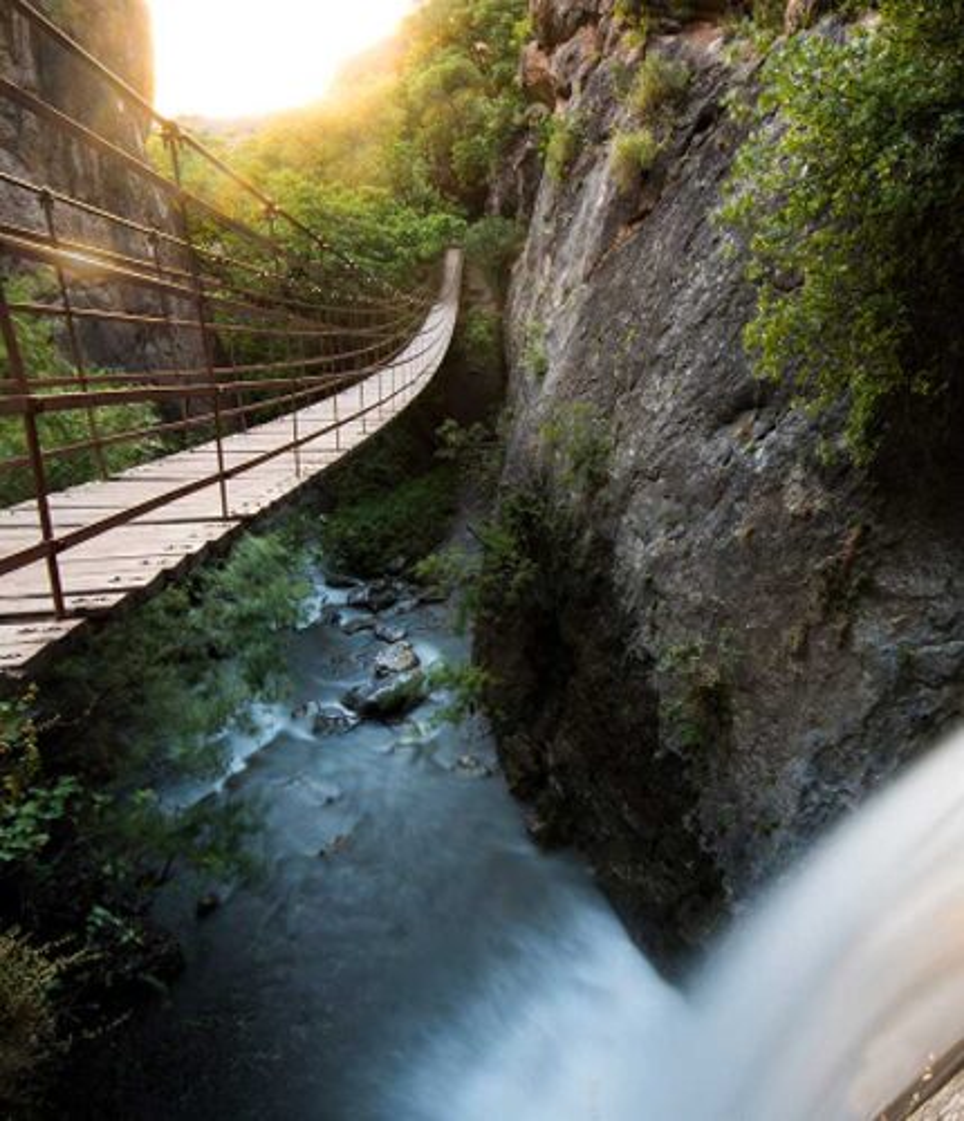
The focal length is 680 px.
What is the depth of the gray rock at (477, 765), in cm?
598.8
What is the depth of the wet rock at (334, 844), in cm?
528.5
